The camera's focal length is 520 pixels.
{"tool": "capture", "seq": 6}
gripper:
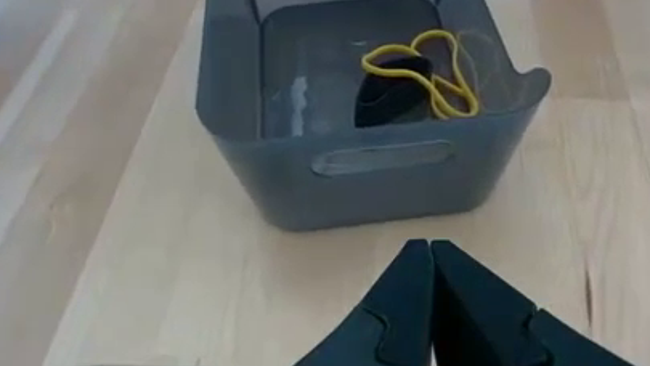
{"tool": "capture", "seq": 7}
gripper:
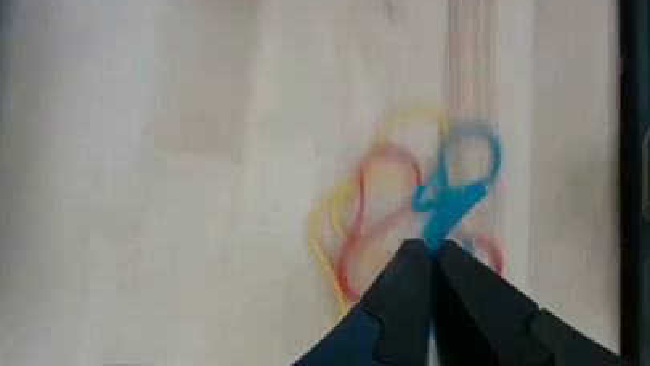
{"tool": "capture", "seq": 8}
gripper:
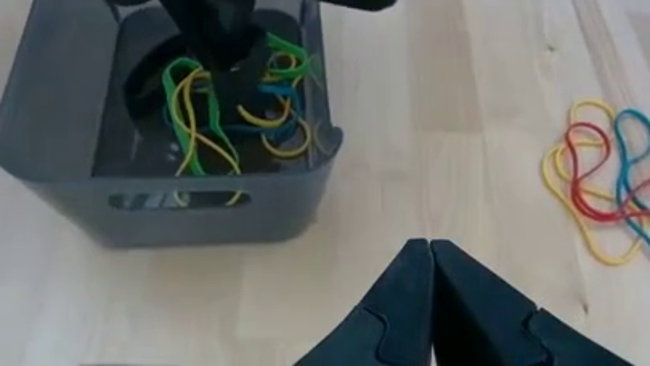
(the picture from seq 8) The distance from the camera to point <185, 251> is 275 millimetres.
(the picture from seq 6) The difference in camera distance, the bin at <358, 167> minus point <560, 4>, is -123 millimetres.
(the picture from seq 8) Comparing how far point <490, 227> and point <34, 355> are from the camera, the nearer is point <34, 355>.
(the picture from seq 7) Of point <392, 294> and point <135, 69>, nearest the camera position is point <392, 294>.
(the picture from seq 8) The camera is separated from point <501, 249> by 288 millimetres.
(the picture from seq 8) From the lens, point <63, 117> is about 264 millimetres away.
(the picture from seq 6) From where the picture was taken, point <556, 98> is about 292 millimetres away.
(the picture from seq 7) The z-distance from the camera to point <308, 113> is 253 millimetres.
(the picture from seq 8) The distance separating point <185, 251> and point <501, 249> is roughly 172 millimetres.
